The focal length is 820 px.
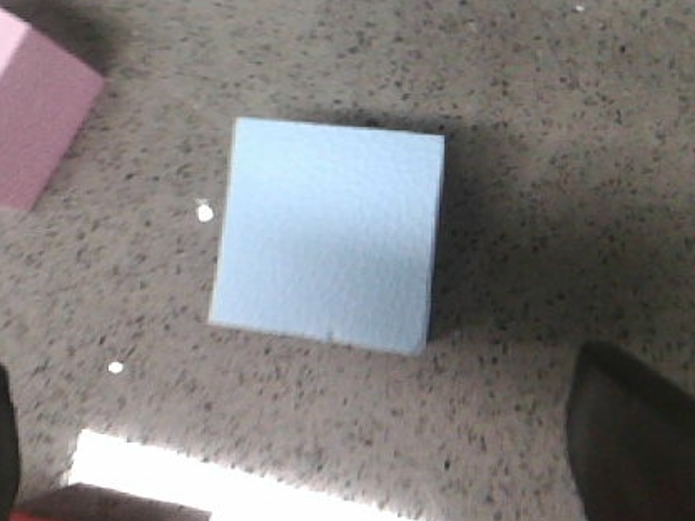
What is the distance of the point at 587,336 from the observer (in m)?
0.276

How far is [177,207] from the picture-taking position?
29.4 cm

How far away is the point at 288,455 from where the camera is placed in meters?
0.283

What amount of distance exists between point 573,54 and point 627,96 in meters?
0.022

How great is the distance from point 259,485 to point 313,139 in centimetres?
12.5

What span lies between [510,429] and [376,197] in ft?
0.326

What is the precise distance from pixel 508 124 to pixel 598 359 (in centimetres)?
18.2

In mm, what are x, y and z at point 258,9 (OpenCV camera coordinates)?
(-33, -93, 296)

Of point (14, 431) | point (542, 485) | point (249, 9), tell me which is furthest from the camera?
point (249, 9)

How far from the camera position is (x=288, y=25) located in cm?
29.4

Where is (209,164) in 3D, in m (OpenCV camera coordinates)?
(-0.050, -0.035, 0.294)

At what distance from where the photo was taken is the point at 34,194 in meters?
0.295

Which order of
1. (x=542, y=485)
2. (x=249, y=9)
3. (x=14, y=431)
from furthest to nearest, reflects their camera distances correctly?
(x=249, y=9), (x=542, y=485), (x=14, y=431)

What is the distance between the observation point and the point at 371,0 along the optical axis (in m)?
0.291

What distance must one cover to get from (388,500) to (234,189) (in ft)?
0.390

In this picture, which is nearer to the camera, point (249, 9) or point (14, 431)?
point (14, 431)

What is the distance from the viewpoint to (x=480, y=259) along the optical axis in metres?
0.281

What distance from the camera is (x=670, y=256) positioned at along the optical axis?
0.275 m

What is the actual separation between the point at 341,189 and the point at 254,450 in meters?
0.108

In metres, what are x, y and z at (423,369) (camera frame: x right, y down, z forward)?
(0.025, 0.036, 0.280)

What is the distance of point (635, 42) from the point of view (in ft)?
0.920

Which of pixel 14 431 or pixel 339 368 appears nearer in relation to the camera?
pixel 14 431
